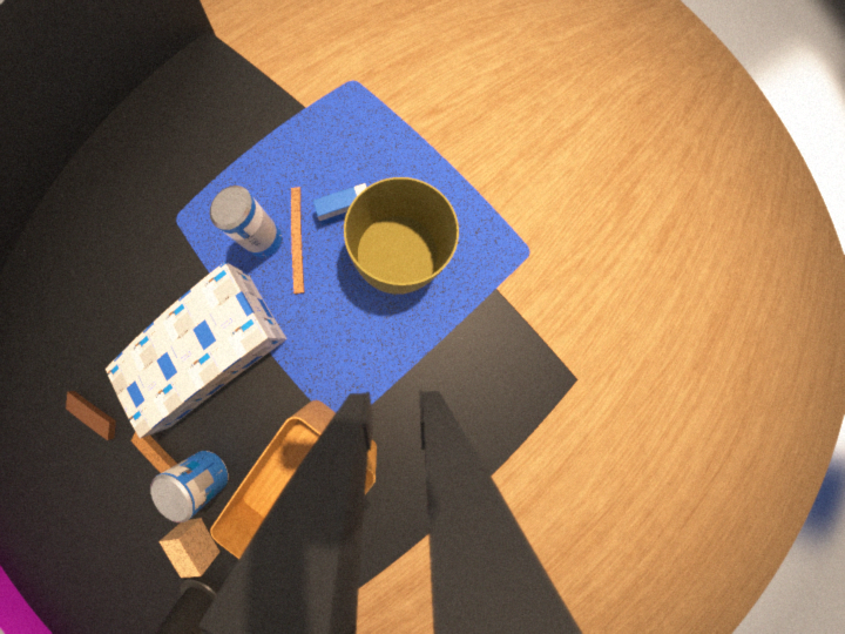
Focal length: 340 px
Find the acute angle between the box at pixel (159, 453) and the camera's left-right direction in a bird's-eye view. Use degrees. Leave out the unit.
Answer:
37
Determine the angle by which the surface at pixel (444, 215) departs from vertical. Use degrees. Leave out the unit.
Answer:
1
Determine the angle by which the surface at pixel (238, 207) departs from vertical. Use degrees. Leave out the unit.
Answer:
89
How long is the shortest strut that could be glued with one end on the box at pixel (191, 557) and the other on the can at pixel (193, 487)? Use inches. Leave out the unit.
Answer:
2.5
